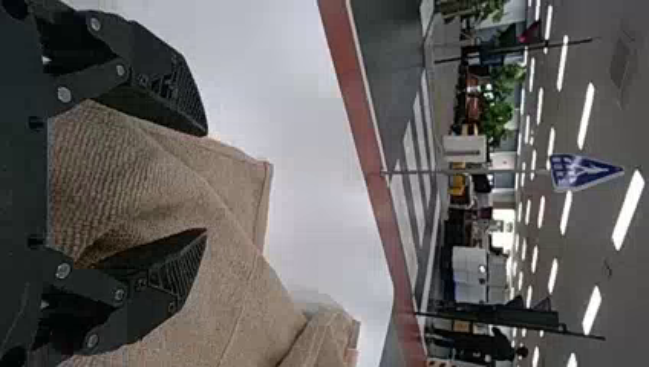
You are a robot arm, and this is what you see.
<question>For this image, determine the depth of the spot at pixel [360, 37].
(A) 5.22 m (B) 15.44 m (C) 3.04 m (D) 8.98 m</question>
<answer>C</answer>
<question>Please give distance of the spot at pixel [430, 132] from the spot at pixel [611, 181].
(A) 1.12 m (B) 2.91 m (C) 4.69 m (D) 1.81 m</question>
<answer>B</answer>
<question>how far between the spot at pixel [622, 72] and the spot at pixel [415, 168]
(A) 0.84 m (B) 2.90 m (C) 1.56 m</question>
<answer>B</answer>
<question>What's the camera's distance to the spot at pixel [432, 71]?
(A) 16.43 m (B) 10.25 m (C) 26.34 m (D) 6.39 m</question>
<answer>D</answer>
<question>How far does the spot at pixel [432, 71] sit from the spot at pixel [360, 37]?
(A) 6.34 m (B) 3.87 m (C) 2.37 m</question>
<answer>B</answer>
<question>What depth does the camera see the spot at pixel [430, 132] at?
(A) 3.05 m (B) 6.53 m (C) 13.99 m (D) 29.98 m</question>
<answer>B</answer>
<question>Need to know the nearer one: the spot at pixel [594, 49] or the spot at pixel [611, 181].
(A) the spot at pixel [594, 49] (B) the spot at pixel [611, 181]</question>
<answer>B</answer>
